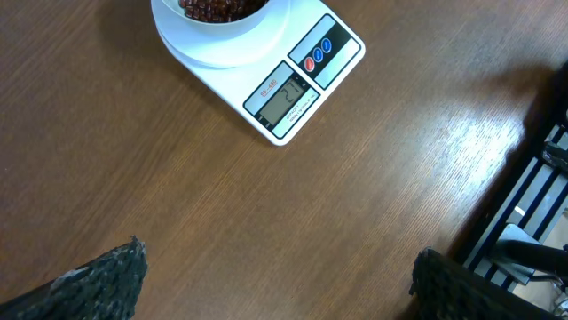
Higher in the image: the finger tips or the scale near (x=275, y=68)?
The scale near (x=275, y=68) is higher in the image.
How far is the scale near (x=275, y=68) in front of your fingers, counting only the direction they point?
24.9 cm from the fingertips.
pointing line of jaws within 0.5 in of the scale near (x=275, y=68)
Nope.
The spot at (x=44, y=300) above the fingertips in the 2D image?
Nope.
